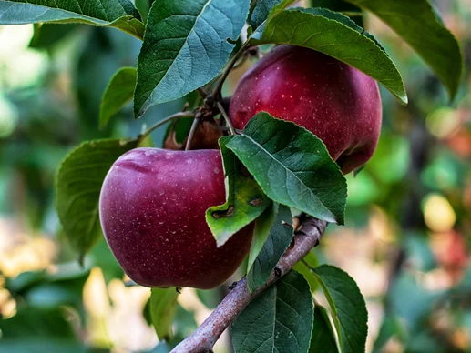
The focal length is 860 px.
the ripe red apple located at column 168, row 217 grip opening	3.1 inches
